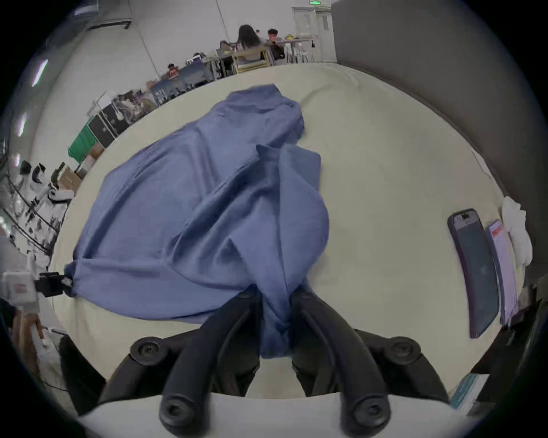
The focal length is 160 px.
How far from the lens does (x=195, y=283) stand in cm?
11.5

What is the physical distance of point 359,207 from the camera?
0.158 m

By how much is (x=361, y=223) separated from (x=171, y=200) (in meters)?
0.250

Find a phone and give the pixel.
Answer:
(473, 272)

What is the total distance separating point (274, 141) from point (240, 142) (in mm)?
58

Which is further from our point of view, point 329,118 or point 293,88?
point 293,88

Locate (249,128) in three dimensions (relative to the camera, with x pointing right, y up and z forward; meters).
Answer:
(-0.044, 0.161, 0.258)

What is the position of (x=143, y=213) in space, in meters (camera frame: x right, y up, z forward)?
(-0.211, 0.010, 0.210)

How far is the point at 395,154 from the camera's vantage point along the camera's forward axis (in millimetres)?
191

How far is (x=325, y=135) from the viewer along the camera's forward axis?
0.756 feet

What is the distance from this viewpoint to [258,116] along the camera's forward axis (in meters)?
0.278

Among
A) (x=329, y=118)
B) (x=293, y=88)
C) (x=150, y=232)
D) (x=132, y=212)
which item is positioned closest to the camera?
(x=150, y=232)

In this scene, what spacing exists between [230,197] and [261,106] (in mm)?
259

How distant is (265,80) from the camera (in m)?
0.512

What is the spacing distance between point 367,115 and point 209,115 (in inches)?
13.86

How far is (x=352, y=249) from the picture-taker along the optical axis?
0.138 m

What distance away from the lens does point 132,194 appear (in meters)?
0.244

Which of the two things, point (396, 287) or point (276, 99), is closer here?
point (396, 287)
